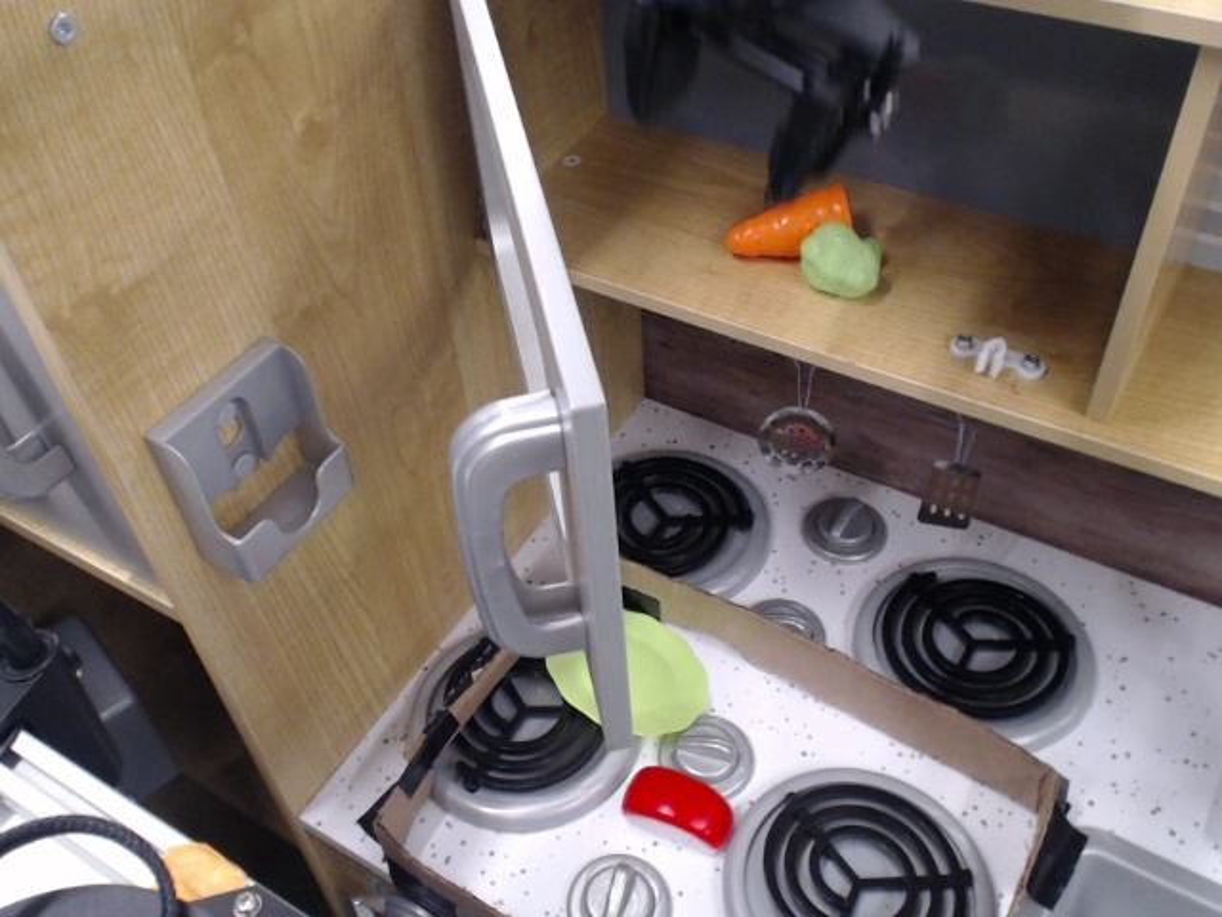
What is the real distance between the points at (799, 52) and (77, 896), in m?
0.306
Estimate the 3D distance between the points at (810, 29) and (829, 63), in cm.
1.3
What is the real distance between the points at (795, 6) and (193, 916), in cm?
29.1
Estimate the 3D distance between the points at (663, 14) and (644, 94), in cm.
3.0
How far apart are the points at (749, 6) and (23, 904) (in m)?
0.307
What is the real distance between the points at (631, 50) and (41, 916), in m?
0.300
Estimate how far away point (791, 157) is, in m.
0.362
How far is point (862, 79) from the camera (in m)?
0.343
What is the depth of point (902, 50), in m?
0.331
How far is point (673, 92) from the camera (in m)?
0.403
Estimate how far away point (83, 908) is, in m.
0.279
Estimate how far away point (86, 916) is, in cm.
27.8
